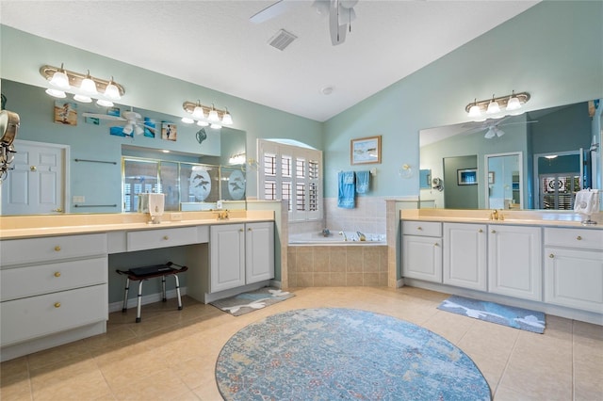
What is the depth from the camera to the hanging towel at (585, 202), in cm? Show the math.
Opposite edges: (586, 189), (586, 215)
Actual size across the line of sight: about 22.9 cm
Size in the image = 215 - 189 = 26 px
Focal length: about 290 px
Distance = focal length * actual size / size in the image = 290 * 22.9 / 26 = 255.4 cm
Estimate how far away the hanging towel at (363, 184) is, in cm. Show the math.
Opposite edges: (363, 170), (363, 194)
Actual size across the line of sight: about 39.0 cm
Size in the image = 194 - 170 = 24 px
Distance = focal length * actual size / size in the image = 290 * 39.0 / 24 = 471.2 cm
